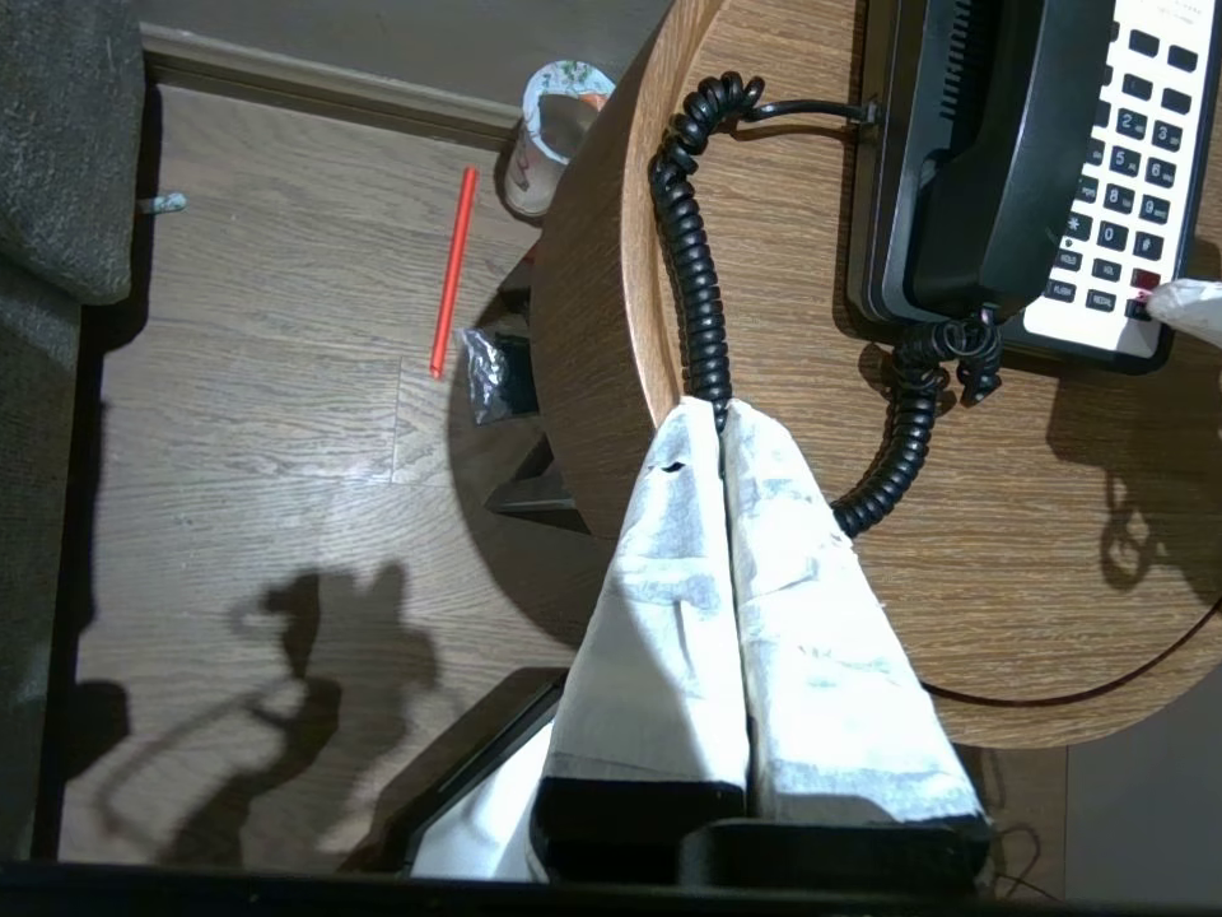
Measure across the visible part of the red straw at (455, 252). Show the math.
Real span ~ 24.0 cm
Endpoints: (434, 377), (471, 167)
Apparent span = sqrt((471 - 434)**2 + (377 - 167)**2) = 213 px
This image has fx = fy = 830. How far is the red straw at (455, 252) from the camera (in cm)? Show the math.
Depth = focal length * real span / apparent span = 830 * 24.0 / 213 = 93.5 cm
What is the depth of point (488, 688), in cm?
90.0
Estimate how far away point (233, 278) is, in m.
0.825
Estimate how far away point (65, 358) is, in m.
0.631
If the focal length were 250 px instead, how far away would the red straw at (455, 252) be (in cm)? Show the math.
Depth = focal length * real span / apparent span = 250 * 24.0 / 213 = 28.2 cm
